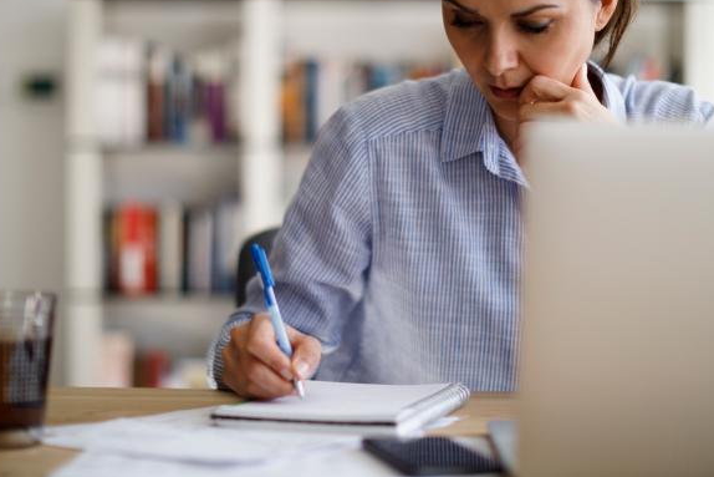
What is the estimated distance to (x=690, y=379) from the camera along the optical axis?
766mm

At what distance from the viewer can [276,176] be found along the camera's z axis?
13.8ft

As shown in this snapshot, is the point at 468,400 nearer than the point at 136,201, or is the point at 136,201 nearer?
the point at 468,400

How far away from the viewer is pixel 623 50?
13.7 feet

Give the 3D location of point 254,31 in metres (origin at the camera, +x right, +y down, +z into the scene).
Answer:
(-0.37, -0.75, 4.03)

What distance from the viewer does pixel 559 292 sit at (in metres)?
0.75

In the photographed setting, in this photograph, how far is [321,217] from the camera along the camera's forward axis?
4.98 ft

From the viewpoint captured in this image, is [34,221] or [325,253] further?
[34,221]

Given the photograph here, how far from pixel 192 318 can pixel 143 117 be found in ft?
2.62

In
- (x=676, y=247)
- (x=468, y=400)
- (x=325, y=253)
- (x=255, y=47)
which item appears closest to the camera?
(x=676, y=247)

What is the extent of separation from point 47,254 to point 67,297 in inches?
10.7

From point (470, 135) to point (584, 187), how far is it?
0.82 m

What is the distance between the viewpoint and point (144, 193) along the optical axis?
435cm

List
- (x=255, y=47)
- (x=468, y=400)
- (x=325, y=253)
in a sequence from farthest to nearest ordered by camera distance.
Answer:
(x=255, y=47), (x=325, y=253), (x=468, y=400)

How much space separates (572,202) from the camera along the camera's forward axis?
2.46 ft

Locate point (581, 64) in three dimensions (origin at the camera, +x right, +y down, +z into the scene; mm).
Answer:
(305, -237, 1503)

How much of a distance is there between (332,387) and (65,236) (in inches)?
131

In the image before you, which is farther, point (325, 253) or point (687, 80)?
point (687, 80)

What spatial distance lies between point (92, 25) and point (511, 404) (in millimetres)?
3226

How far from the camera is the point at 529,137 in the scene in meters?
0.75

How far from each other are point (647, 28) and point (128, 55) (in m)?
1.97

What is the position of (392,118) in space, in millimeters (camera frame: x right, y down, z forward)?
(51, -172, 1591)

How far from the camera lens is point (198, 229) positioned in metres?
4.07
